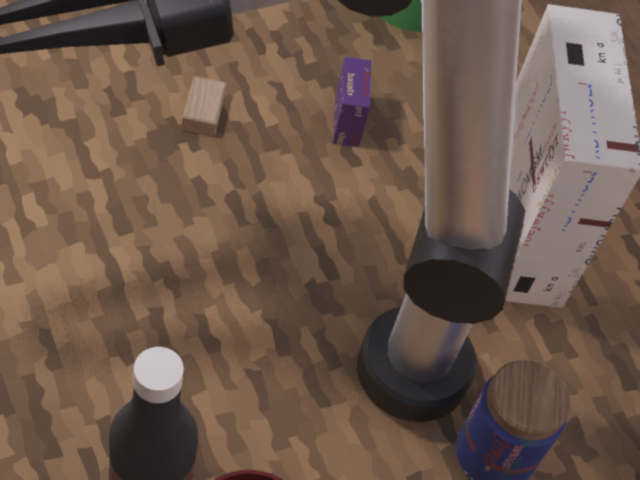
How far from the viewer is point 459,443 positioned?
3.150 ft

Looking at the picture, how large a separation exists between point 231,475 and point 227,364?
154mm

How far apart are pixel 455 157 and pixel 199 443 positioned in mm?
346

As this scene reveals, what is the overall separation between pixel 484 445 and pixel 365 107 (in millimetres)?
352

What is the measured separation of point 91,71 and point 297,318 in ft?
1.106

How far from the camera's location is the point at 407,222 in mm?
1108

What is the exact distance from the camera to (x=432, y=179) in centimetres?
78.3

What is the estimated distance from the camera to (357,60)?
1137 mm

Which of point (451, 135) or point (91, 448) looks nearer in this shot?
point (451, 135)

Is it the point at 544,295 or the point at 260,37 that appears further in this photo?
the point at 260,37

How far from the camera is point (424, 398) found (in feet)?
3.154

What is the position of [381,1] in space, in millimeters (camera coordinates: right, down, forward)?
(46, -178, 878)

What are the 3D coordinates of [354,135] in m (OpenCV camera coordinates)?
(0.033, -0.101, 1.137)

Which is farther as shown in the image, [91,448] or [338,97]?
[338,97]

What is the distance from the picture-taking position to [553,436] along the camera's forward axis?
89.5 centimetres

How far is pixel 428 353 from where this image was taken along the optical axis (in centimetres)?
93.2

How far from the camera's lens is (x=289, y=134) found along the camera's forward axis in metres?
1.149
